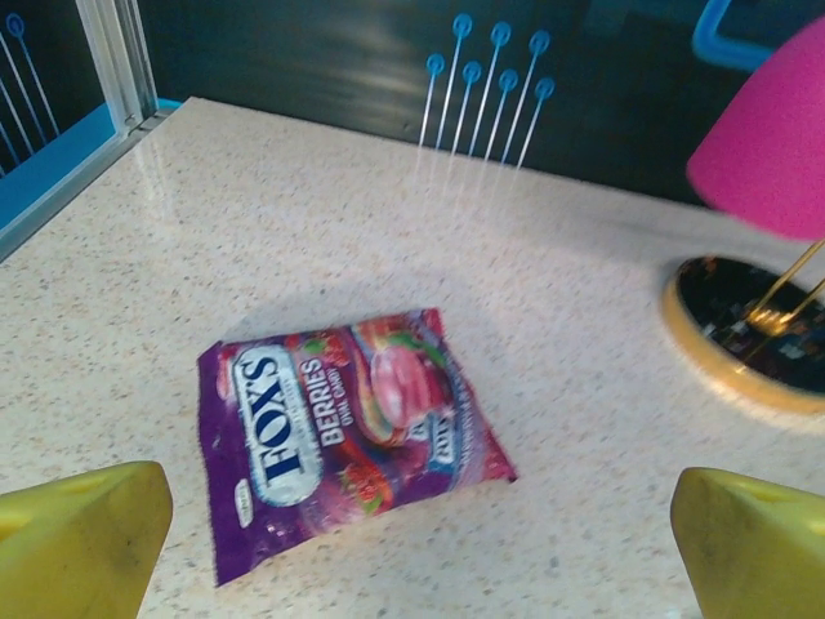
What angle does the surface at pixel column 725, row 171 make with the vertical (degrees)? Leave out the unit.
3

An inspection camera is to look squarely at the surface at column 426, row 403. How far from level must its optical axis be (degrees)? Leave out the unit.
82

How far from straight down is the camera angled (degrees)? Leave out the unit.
44

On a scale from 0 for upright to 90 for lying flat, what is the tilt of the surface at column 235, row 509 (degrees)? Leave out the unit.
57

